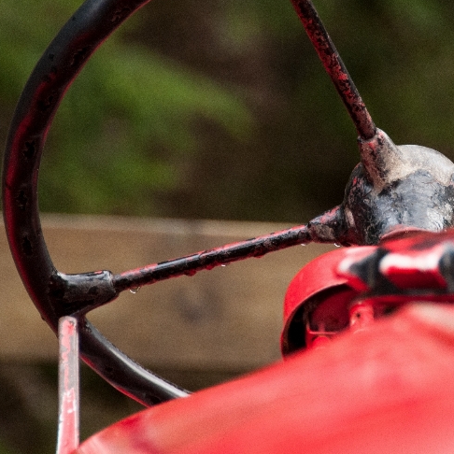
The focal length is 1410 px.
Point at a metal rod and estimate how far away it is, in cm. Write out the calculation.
Location: (212, 259)
Edges: (113, 285), (309, 233)
Apparent span = √((309 - 113)² + (285 - 233)²) = 203 px
Real span ≈ 10.8 cm
Depth = focal length × real span / apparent span = 1410 × 10.8 / 203 = 75.0 cm
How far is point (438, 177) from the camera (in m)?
0.731
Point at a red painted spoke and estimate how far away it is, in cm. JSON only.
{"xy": [311, 21], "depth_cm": 71.3}
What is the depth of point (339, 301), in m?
0.689
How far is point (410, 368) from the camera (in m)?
0.501
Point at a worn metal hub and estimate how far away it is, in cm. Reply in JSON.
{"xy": [410, 190], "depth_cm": 72.1}
